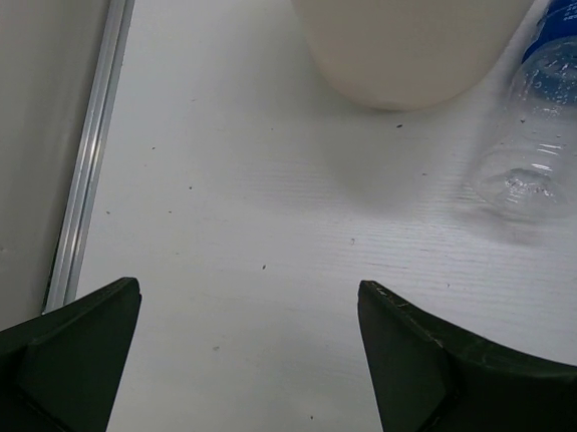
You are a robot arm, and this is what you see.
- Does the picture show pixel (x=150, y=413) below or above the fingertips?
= below
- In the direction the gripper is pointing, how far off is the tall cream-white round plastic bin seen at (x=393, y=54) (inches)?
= 6.4
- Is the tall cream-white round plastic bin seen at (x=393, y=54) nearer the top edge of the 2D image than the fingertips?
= yes
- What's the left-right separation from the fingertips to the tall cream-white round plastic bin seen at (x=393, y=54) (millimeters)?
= right by 86
